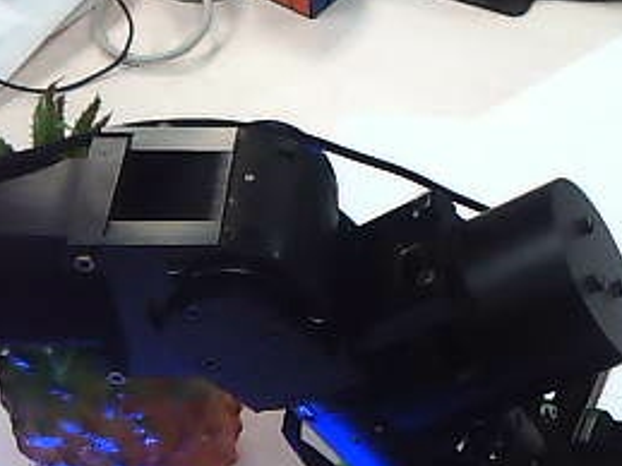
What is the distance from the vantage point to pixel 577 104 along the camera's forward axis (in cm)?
72.9

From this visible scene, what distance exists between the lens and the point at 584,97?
0.734 meters

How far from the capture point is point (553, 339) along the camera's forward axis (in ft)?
1.054

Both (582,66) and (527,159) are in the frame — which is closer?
(527,159)

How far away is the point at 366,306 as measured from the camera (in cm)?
33.5

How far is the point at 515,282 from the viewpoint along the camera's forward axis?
12.50 inches

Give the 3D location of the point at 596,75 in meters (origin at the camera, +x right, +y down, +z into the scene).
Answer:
(0.200, -0.110, 0.747)

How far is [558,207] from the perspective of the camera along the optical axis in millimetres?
324

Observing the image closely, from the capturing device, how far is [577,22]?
78.7cm

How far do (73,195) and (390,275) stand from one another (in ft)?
0.305

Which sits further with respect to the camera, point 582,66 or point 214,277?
point 582,66

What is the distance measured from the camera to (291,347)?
325mm

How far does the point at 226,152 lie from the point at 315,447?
128 mm

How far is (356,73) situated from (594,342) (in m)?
0.480

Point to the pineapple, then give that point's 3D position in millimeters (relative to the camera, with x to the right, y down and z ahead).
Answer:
(104, 433), at (-85, 84, 497)

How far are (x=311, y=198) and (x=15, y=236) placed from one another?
0.082 m

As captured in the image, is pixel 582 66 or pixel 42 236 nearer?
pixel 42 236

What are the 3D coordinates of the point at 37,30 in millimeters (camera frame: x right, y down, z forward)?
(-189, -143, 802)
